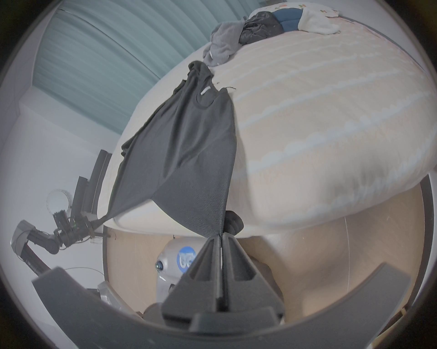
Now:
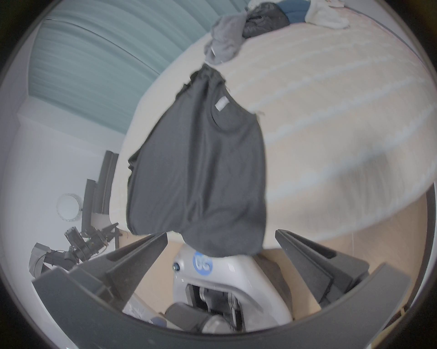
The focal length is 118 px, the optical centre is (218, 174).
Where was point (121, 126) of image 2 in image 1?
[118, 126]
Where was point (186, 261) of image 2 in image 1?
[169, 259]
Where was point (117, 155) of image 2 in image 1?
[110, 155]
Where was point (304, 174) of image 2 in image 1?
[289, 146]
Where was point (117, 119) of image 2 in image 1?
[115, 119]
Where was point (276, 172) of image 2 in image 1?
[261, 146]
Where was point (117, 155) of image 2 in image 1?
[110, 154]
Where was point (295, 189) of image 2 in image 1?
[281, 160]
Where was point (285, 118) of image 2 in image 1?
[270, 102]
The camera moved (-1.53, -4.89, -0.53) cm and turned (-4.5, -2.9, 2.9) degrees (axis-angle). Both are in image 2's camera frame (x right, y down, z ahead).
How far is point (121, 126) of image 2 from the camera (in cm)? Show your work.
Match in image 1: (118, 126)
Lens distortion: too large to triangulate
Depth ≈ 184.6 cm
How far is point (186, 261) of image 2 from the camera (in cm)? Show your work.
Match in image 1: (169, 259)
Lens distortion: too large to triangulate
Depth ≈ 39.6 cm
